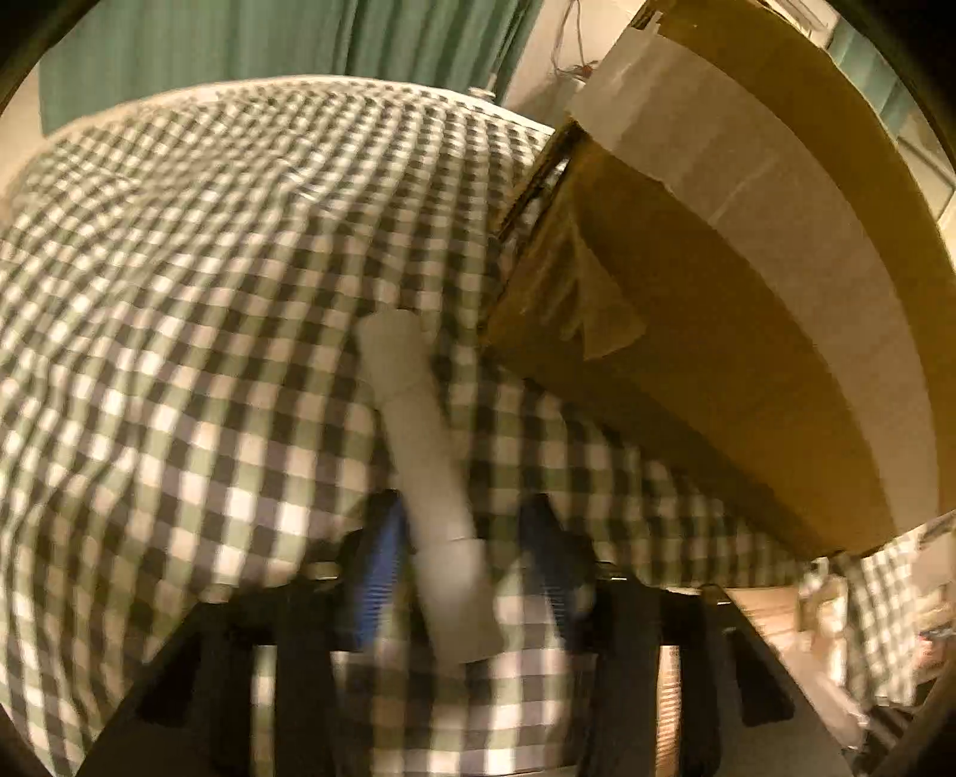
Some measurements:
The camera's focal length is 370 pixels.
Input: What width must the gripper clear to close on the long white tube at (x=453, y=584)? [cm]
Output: Approx. 1.9 cm
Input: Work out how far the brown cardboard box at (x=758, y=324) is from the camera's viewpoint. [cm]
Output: Approx. 6.3 cm
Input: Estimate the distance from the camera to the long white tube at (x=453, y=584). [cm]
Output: Approx. 9.4 cm
